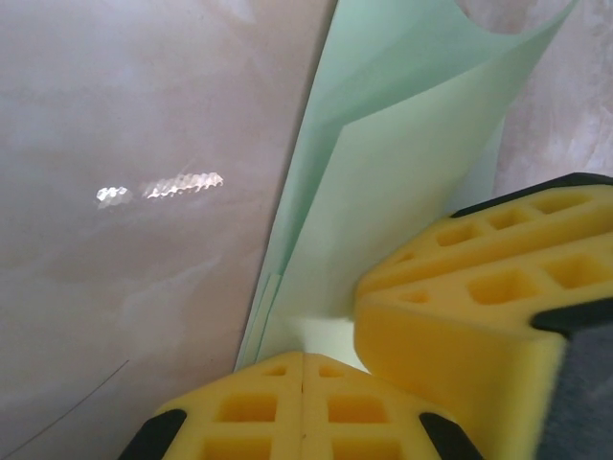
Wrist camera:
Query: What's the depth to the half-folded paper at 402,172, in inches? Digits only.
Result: 4.1
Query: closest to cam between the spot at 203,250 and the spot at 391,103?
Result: spot at 203,250
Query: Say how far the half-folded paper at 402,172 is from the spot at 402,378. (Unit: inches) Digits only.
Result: 2.2
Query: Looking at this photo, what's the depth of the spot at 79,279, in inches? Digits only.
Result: 2.5
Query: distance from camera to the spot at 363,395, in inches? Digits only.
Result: 2.7
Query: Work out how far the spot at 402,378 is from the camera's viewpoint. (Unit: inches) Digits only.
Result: 2.9
